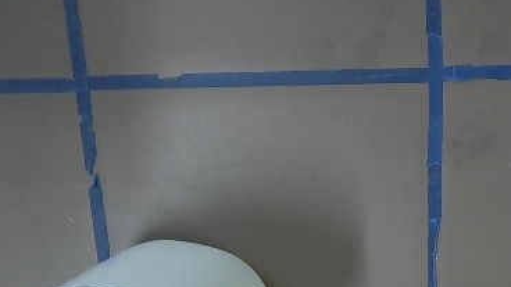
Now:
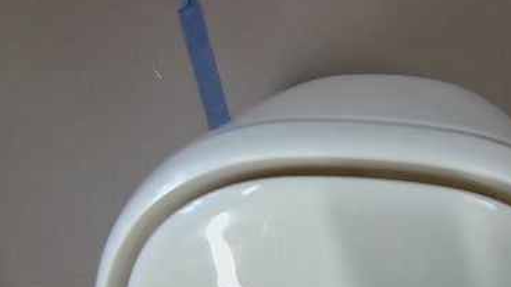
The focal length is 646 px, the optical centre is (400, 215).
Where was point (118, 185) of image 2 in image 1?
[39, 276]
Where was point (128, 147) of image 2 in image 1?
[48, 256]
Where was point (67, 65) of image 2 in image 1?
[21, 207]
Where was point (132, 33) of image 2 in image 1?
[61, 196]
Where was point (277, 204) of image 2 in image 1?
out of view
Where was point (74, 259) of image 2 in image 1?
out of view
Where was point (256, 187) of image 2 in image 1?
out of view
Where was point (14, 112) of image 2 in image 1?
out of view
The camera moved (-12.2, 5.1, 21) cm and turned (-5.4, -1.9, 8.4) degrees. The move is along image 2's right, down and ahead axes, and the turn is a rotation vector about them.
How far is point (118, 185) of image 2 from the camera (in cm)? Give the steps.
In image 1: (39, 276)
Lens distortion: small
Without the rotation = (39, 276) rotated by (5.4, 1.9, -8.4) degrees = (77, 264)
Shift in y = 264 - 185 = 79 px
Pixels from centre = 264 - 215 = 49 px
Depth = (focal length * move down - pixels from centre * move ahead) / shift = (646 * 5.1 - 49 * 21) / 79 = (3294.6 - 1029) / 79 = 2265.6 / 79 = 28.7 cm
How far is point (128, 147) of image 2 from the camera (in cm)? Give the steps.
In image 1: (48, 256)
Lens distortion: small
Without the rotation = (48, 256) rotated by (5.4, 1.9, -8.4) degrees = (82, 243)
Shift in y = 243 - 147 = 96 px
Pixels from centre = 243 - 215 = 28 px
Depth = (focal length * move down - pixels from centre * move ahead) / shift = (646 * 5.1 - 28 * 21) / 96 = (3294.6 - 588) / 96 = 2706.6 / 96 = 28.2 cm
